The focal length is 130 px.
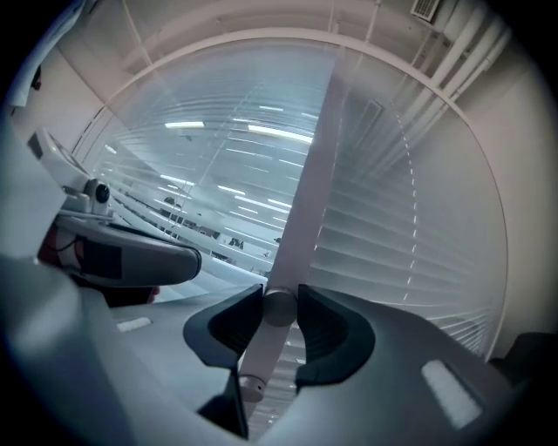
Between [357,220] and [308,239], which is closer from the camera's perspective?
[308,239]

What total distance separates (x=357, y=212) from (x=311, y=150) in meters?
0.096

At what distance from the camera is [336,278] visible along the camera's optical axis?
0.132 m

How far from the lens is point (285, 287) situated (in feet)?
0.346

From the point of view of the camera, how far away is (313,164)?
127 millimetres

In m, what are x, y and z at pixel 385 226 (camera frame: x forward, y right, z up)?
(0.150, 0.144, -0.009)

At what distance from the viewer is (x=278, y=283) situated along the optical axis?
0.107 metres

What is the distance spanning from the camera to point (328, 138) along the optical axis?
134mm

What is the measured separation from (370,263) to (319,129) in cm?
17.3

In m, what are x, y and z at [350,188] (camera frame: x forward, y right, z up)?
(0.159, 0.093, 0.042)

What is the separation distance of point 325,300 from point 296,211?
2.92 inches

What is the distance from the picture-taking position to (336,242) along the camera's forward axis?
0.142 m

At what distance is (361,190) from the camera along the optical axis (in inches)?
6.28

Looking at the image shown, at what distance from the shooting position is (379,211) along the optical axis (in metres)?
0.155

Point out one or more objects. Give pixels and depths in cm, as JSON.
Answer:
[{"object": "white wand", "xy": [280, 309], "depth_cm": 9.1}]

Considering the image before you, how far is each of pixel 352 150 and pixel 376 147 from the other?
5.3 cm

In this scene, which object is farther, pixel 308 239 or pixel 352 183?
pixel 352 183
